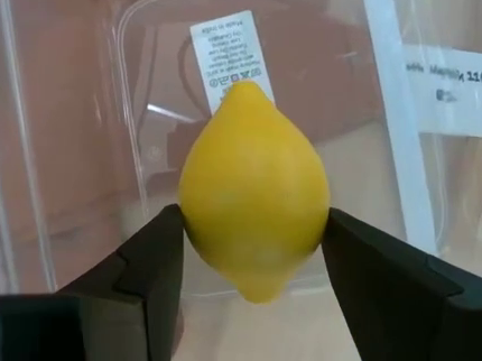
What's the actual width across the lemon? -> 4.4 cm
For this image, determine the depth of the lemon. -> 9.2 cm
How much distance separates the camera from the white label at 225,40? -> 14.6 cm
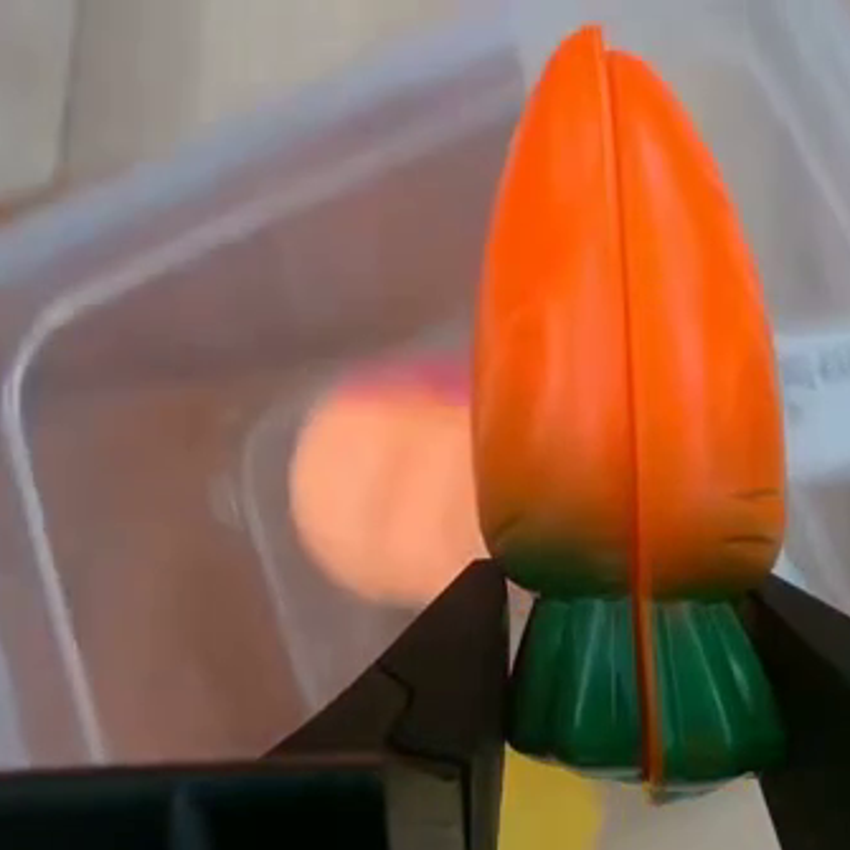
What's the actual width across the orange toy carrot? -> 3.2 cm
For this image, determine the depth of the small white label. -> 18.6 cm
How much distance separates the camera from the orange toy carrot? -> 8.3 cm
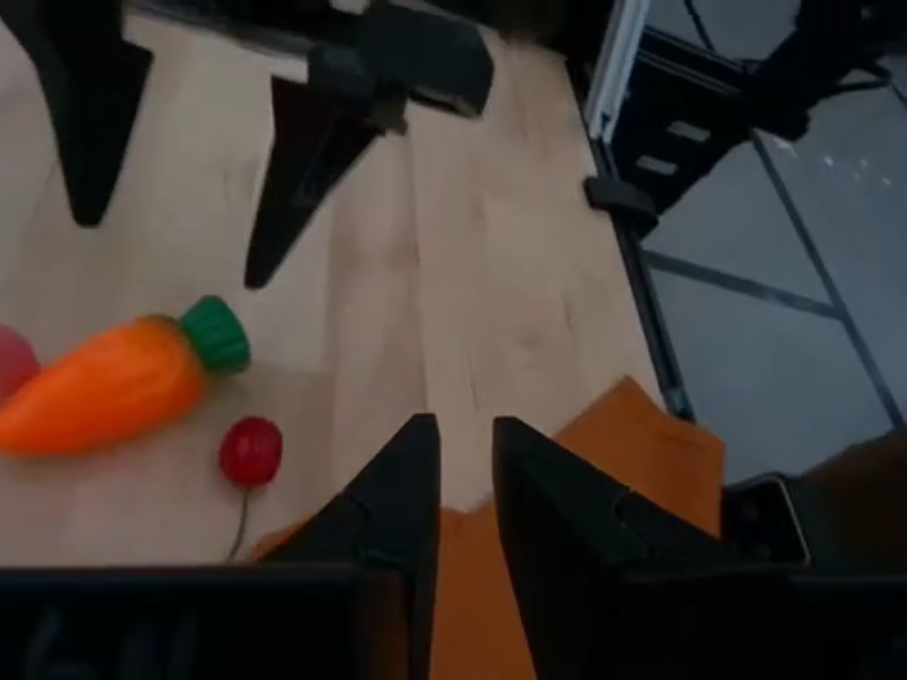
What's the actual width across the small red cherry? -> 2.3 cm
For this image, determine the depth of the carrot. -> 21.2 cm
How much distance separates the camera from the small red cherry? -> 23.3 cm
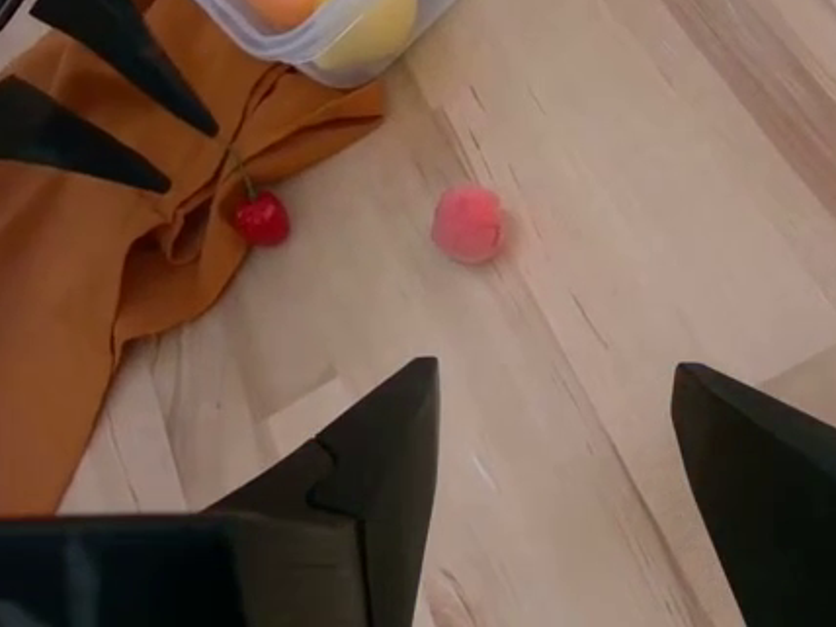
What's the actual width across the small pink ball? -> 2.9 cm
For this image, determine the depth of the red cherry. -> 29.0 cm
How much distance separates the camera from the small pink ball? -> 25.2 cm
